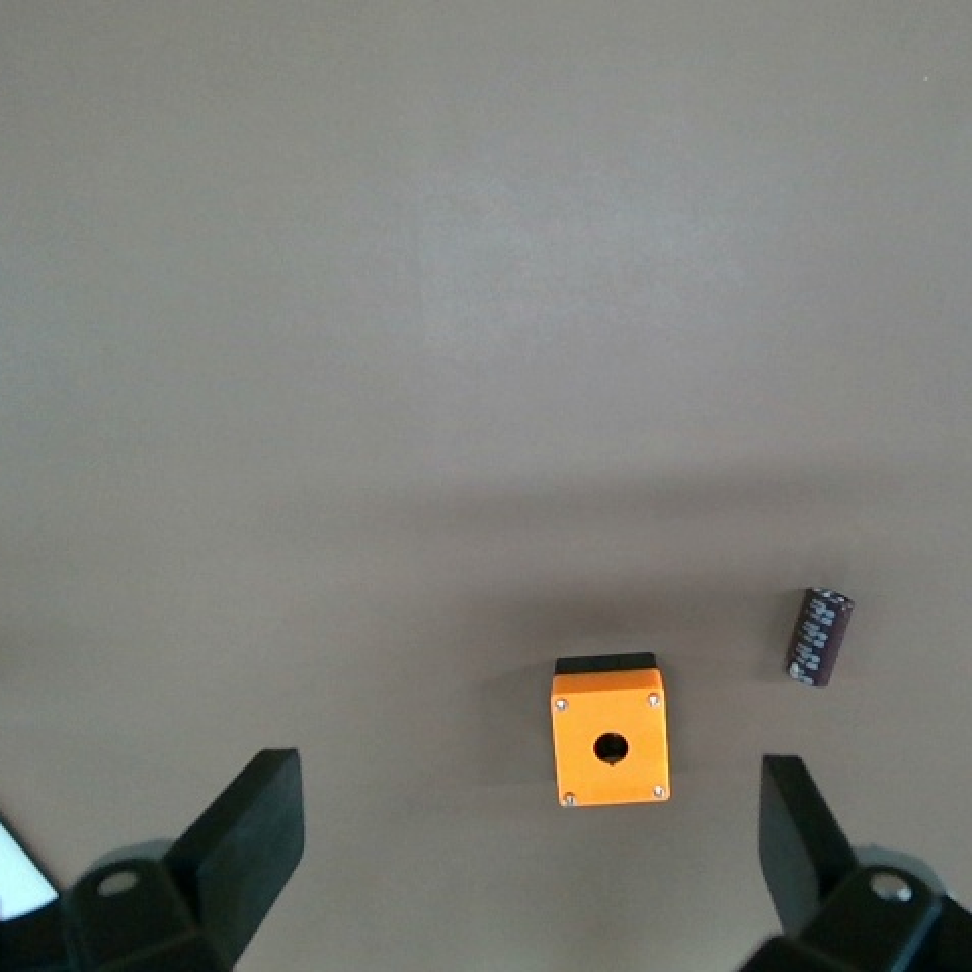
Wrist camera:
Looking at the image, does the small black ribbed block sit to the right of the end effector?
(a) No
(b) Yes
-> b
Going 200 millimeters along the direction the fingers point: short of the small black ribbed block still?
(a) No
(b) Yes
-> b
